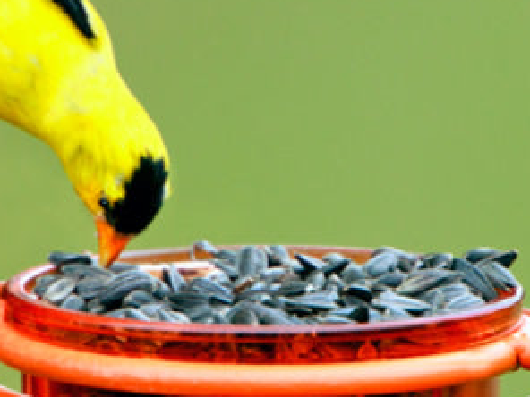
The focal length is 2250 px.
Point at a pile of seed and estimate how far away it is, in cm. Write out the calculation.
Pixel: (280, 285)
Edges: (33, 288), (516, 281)
Apparent size = √((516 − 33)² + (288 − 281)²) = 483 px
Actual size ≈ 9.9 cm
Depth = focal length × actual size / apparent size = 2250 × 9.9 / 483 = 46.1 cm
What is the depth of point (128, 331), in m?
0.412
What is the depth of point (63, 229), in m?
0.615
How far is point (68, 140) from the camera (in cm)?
54.3
